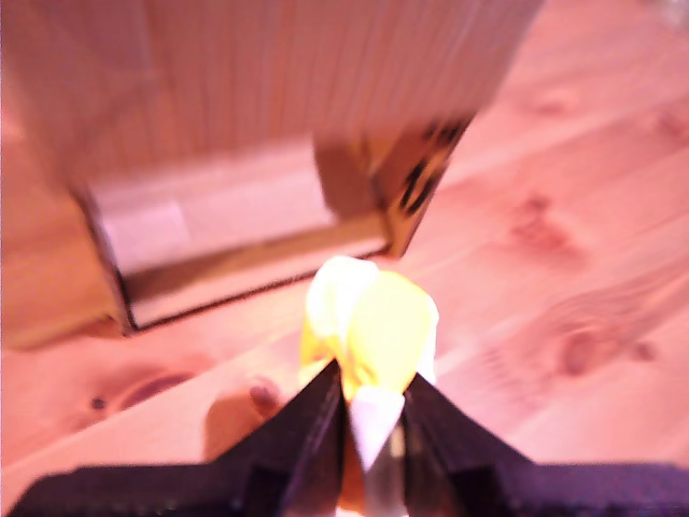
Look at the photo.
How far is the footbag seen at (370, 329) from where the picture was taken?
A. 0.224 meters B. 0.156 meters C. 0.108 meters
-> C
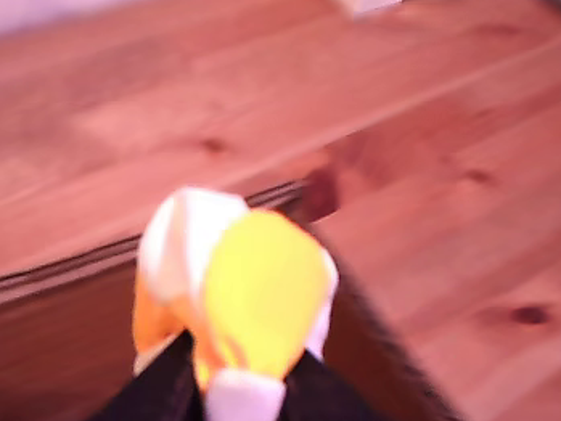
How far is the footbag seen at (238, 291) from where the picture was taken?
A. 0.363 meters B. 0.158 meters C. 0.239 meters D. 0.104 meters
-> D
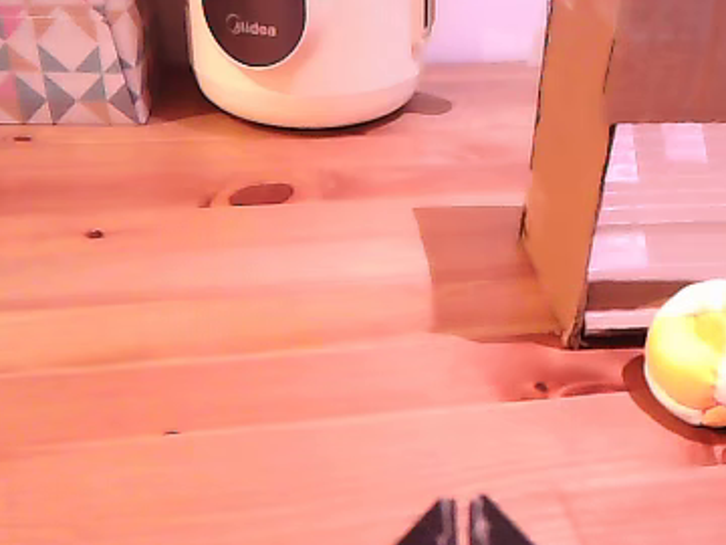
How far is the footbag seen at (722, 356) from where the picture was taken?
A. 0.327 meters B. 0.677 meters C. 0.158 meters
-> A
